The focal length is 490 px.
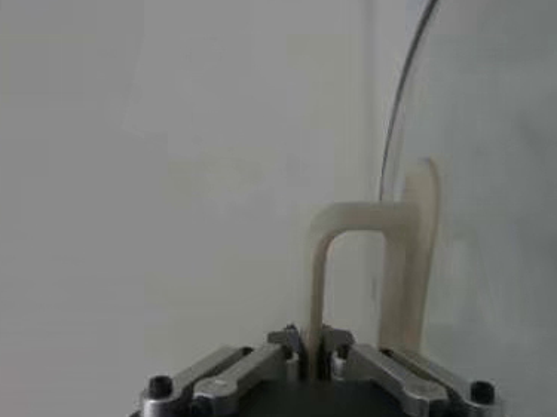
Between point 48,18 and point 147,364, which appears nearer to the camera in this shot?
point 48,18

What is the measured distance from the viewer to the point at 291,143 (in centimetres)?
49.1

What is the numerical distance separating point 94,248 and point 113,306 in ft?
0.22

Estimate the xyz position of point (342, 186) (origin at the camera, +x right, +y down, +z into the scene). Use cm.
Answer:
(6.6, -2.3, 50.7)

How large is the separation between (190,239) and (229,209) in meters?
0.05

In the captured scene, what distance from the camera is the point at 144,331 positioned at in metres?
0.53

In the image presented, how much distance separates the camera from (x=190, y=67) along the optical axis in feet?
1.52

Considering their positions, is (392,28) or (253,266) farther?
(253,266)

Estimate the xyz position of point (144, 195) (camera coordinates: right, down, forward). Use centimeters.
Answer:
(-13.3, -1.3, 49.0)

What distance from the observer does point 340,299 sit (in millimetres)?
540

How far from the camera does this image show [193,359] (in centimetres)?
54.0

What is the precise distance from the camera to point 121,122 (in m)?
0.47

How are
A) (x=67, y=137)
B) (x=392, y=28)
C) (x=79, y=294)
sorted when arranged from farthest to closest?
(x=79, y=294) → (x=67, y=137) → (x=392, y=28)

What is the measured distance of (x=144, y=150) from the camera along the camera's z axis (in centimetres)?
48.0

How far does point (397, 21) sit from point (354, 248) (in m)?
0.23

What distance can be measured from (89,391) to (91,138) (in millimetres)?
277

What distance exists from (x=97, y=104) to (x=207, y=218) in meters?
0.15

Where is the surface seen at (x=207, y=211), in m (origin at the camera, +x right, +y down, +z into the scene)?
(-0.073, 0.003, 0.501)

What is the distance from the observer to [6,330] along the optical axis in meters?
0.51

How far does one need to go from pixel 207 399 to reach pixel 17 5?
0.43m

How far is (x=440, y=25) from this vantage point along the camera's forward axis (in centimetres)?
34.1

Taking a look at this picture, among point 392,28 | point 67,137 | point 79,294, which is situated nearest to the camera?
point 392,28
